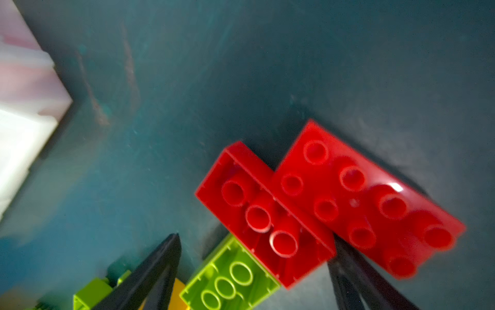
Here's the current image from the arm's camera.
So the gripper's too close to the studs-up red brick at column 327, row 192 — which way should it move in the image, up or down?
Down

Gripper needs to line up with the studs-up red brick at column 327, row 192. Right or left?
Right

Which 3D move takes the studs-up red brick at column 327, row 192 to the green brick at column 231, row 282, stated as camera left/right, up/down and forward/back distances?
4.3cm to the left, 5.3cm down, 2.2cm forward

